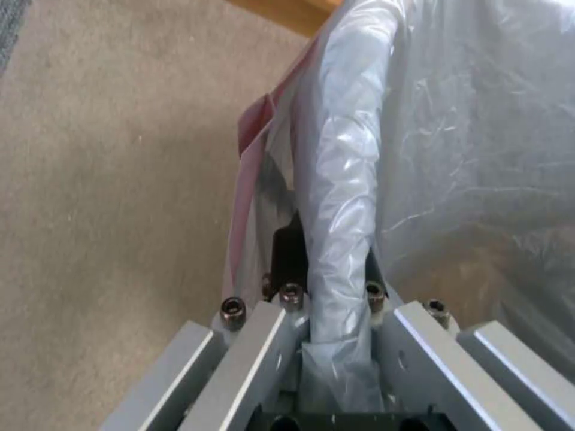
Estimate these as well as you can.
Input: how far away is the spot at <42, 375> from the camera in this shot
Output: 261 mm
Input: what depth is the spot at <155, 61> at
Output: 352 mm
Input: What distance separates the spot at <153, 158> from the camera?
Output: 326 mm
